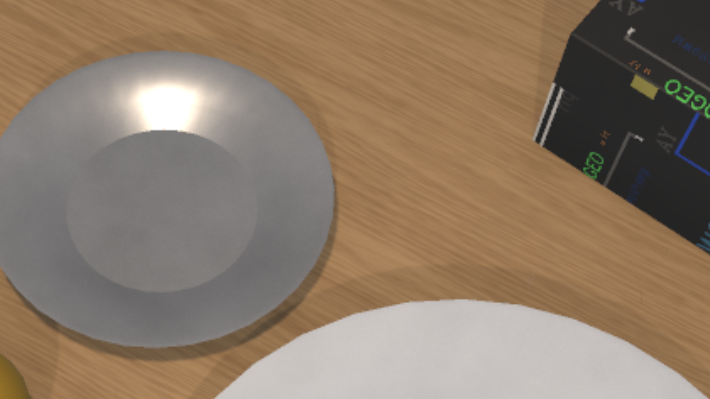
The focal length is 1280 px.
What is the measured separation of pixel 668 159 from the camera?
0.527 meters

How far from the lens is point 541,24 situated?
613 mm

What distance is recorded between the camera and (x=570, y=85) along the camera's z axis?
0.534 meters

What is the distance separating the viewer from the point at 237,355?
510 millimetres

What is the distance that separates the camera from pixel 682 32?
20.37 inches

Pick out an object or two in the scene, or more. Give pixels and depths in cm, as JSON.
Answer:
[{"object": "plate", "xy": [158, 198], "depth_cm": 54.1}]
